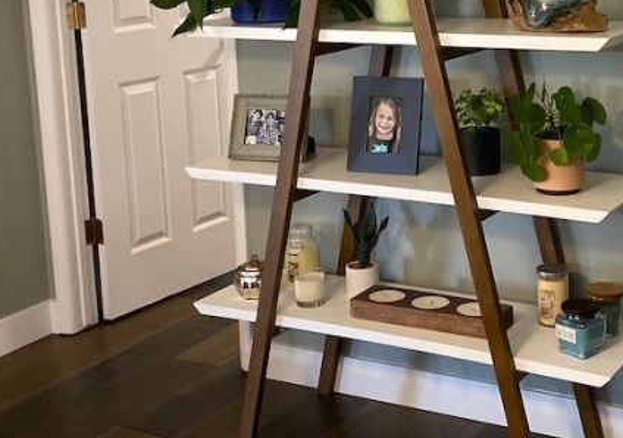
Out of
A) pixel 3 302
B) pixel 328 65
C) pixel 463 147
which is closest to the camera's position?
pixel 463 147

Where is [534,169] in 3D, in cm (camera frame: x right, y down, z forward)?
(52, -11, 268)

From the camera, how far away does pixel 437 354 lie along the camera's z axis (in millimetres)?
3273

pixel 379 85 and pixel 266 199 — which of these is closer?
pixel 379 85

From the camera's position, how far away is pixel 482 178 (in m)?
2.89

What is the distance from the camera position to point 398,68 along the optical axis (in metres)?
3.24

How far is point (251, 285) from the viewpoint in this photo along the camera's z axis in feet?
10.8

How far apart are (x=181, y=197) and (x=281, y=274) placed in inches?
56.4

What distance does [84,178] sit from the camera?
4096 mm

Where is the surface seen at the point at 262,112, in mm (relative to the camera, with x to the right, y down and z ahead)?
(-137, -301, 3310)

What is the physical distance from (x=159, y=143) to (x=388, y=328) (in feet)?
5.33

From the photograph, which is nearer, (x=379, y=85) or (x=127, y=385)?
(x=379, y=85)

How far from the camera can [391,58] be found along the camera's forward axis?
315 centimetres

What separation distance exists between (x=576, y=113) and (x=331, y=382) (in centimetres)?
126

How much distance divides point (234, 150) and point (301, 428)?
80cm

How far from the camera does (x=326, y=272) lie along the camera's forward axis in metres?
3.50

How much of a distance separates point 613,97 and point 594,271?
46cm

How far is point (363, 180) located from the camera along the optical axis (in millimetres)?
2955

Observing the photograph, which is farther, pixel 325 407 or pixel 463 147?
pixel 325 407

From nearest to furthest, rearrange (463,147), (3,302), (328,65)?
(463,147) < (328,65) < (3,302)

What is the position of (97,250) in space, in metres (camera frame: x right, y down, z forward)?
(-0.73, 0.10, 4.19)

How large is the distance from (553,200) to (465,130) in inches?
13.4

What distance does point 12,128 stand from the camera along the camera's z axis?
13.1ft
